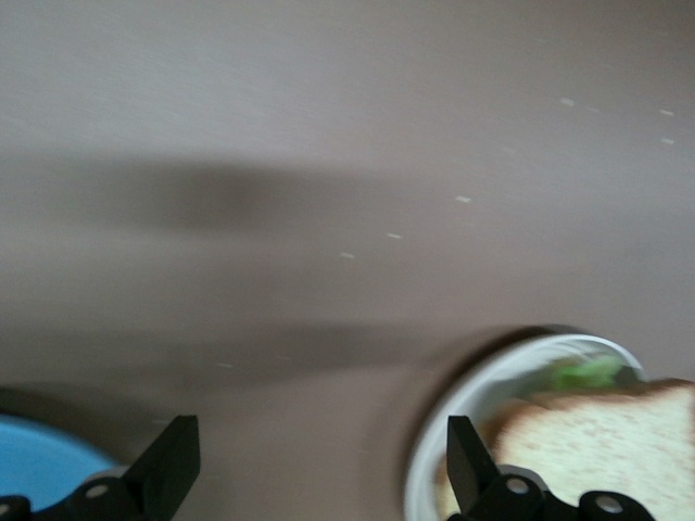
> Measure how far the beige plate at (478, 380) and the sandwich at (608, 434) are from each other. Round it.
8 centimeters
> Distance, the point at (24, 229) to the point at (158, 345)? Round it.
8 centimeters
> I need to know: is the point at (158, 345) nearer the camera than the sandwich at (608, 434) is?
yes
> is the point at (128, 314) nearer to camera compared to the beige plate at (478, 380)
yes
